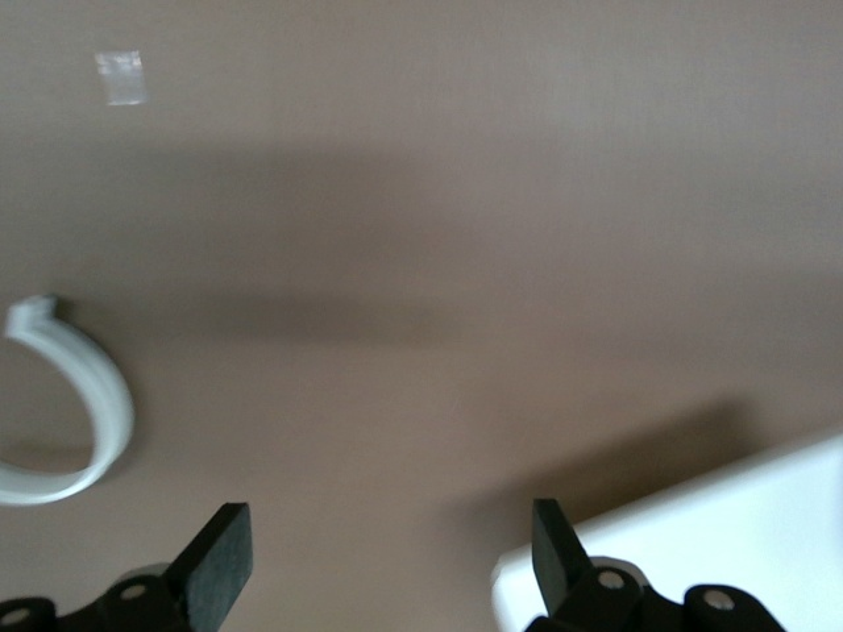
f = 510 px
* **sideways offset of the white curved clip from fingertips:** 0.27 meters left
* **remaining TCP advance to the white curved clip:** 0.20 meters
